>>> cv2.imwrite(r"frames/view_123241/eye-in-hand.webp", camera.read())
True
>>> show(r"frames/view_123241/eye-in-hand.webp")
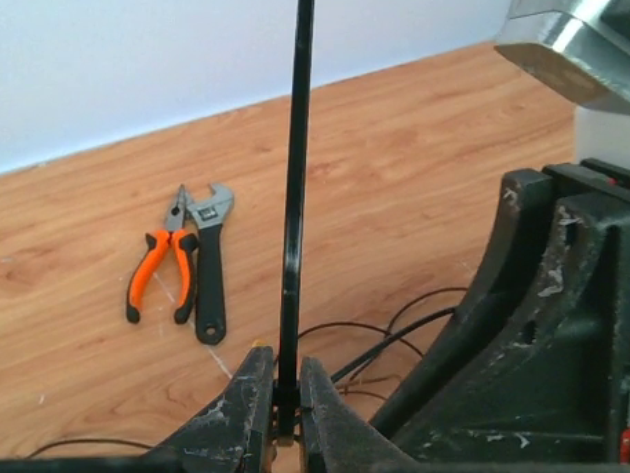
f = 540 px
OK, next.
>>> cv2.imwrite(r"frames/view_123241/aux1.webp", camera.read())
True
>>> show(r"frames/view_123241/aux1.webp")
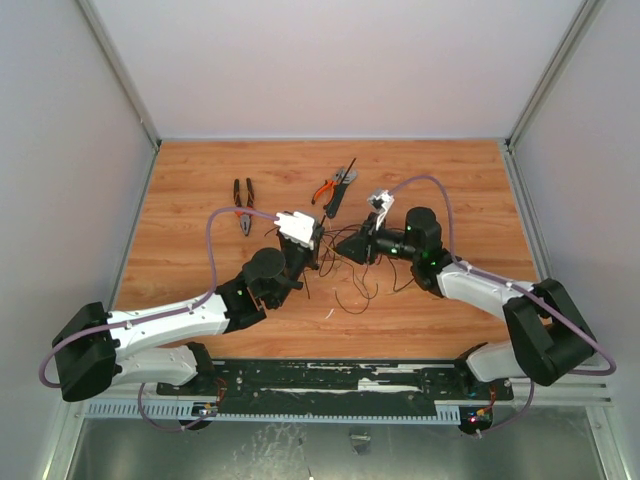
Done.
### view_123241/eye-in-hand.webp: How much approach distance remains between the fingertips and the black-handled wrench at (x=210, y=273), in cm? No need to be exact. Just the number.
24

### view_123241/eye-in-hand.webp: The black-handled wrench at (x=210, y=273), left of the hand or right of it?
left

